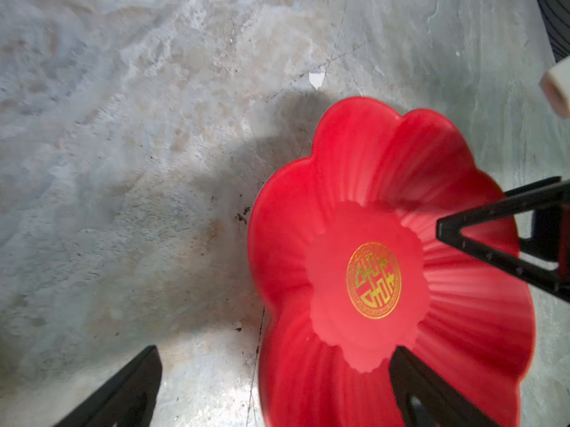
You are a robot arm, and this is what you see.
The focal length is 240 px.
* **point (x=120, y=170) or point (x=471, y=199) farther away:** Point (x=471, y=199).
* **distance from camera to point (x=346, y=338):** 19 centimeters.
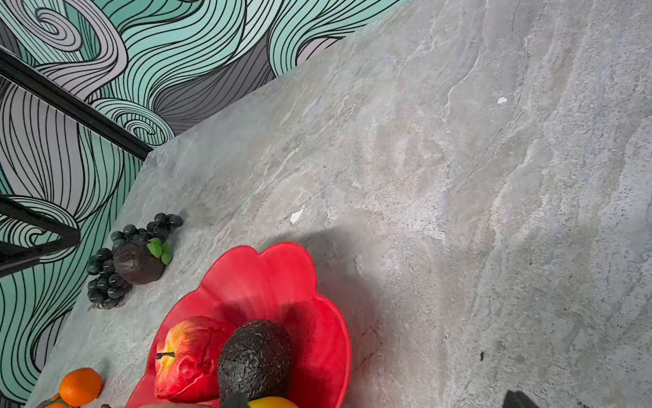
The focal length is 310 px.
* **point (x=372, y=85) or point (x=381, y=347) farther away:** Point (x=372, y=85).
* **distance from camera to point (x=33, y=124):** 76 centimeters.
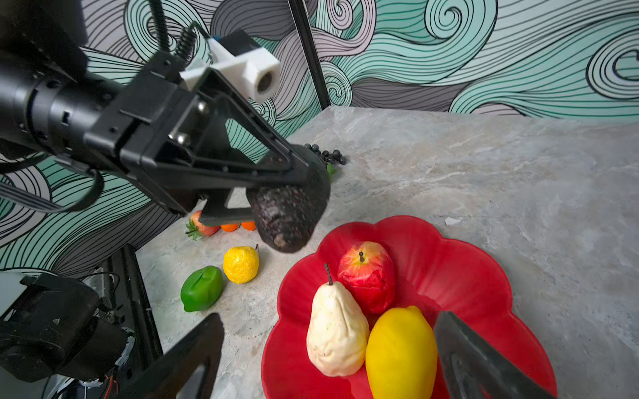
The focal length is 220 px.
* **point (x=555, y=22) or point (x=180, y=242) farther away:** Point (x=180, y=242).
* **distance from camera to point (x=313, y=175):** 15 centimeters.
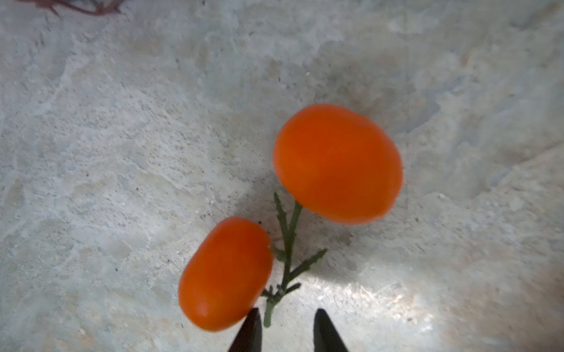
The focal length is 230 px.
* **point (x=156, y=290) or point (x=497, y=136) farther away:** Point (x=156, y=290).
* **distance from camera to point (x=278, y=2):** 10 centimeters.
